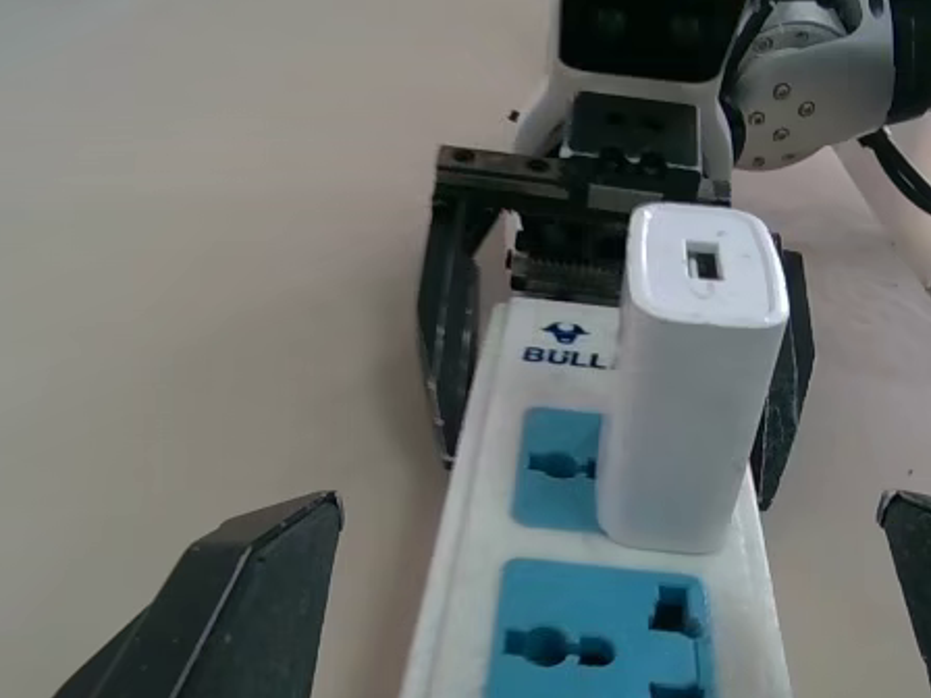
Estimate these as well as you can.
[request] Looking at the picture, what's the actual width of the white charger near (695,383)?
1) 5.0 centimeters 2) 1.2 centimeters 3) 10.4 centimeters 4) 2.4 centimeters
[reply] 4) 2.4 centimeters
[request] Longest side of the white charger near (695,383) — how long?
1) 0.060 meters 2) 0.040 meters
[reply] 1) 0.060 meters
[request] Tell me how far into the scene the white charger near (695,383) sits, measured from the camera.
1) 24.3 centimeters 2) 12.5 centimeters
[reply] 2) 12.5 centimeters
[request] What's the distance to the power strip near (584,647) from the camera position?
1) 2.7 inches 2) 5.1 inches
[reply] 2) 5.1 inches
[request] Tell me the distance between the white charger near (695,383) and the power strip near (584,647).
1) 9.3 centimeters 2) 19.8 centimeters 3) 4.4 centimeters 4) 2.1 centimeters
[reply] 3) 4.4 centimeters
